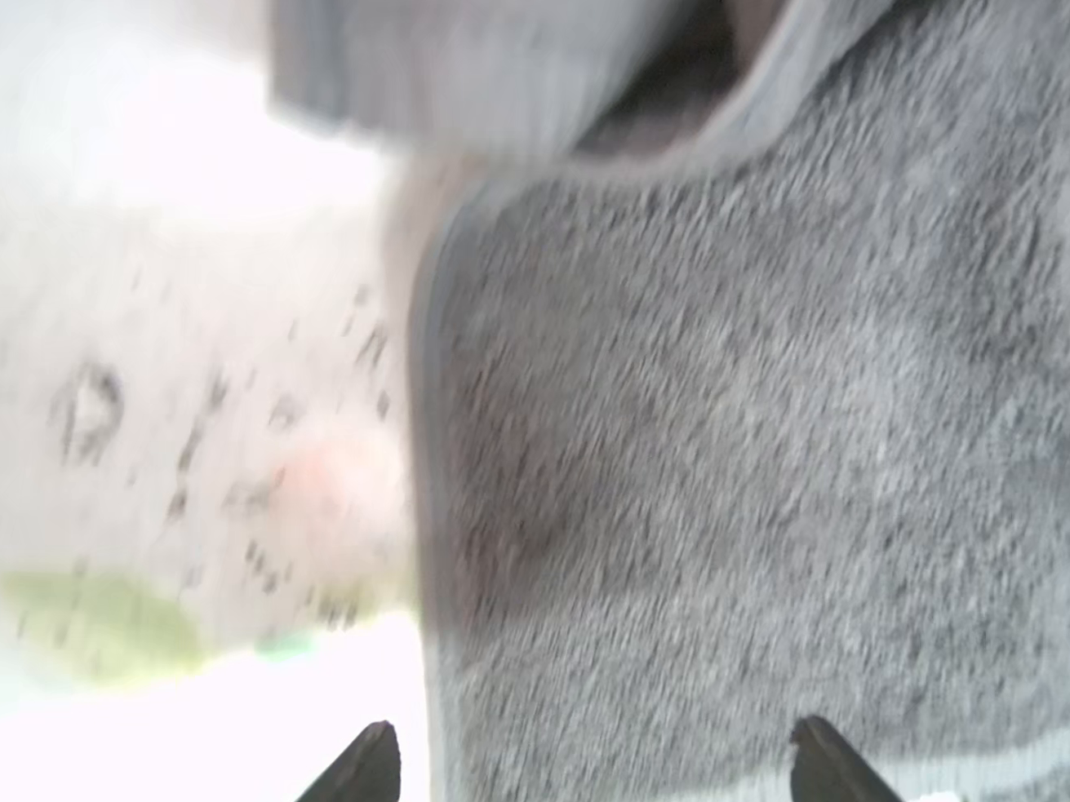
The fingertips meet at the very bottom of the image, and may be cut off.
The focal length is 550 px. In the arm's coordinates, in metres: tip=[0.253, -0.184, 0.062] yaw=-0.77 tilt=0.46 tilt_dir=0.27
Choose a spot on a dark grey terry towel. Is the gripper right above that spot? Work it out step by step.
Dark grey terry towel: pixel (834, 349)
Where the gripper would land: (546, 637)
Error right in the picture ≈ 0.063 m
Error up in the picture ≈ 0.070 m
Picture right, in the arm's axes = (cos(yaw), sin(yaw)) = (cos(-0.77), sin(-0.77)) = (0.718, -0.696)
Picture up, in the arm's axes = (-sin(yaw), cos(yaw)) = (0.696, 0.718)
Move = error right × picture right + error up × picture up = 0.063 × (0.718, -0.696) + 0.070 × (0.696, 0.718) = (0.094, 0.006) m
Goal = tip + move = (0.253, -0.184) + (0.094, 0.006) = (0.347, -0.178) m
Length of the move = √(0.094² + 0.006²) = 0.094 m
Lined up (within 0.02 m)? 0.094 ≥ 0.02, so no
